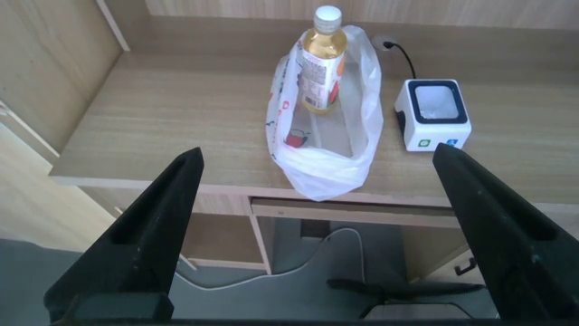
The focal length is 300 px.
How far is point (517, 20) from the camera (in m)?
0.669
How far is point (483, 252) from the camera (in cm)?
9.7
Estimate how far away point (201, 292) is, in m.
1.028
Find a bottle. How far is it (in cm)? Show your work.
Position in the image: (324, 41)
Edges: (302, 56), (344, 62)
Span in the image = √((344 − 302)² + (62 − 56)²) = 42 px
True span ≈ 6.5 cm
Distance = focal length × true span / span in the image = 300 × 6.5 / 42 = 46.4 cm
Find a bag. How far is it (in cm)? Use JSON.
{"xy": [324, 153], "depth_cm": 38.1}
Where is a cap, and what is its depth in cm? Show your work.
Position in the image: (328, 14)
Edges: (314, 19), (341, 19)
Span in the image = 341 − 314 = 27 px
True span ≈ 3.7 cm
Distance = focal length × true span / span in the image = 300 × 3.7 / 27 = 41.1 cm
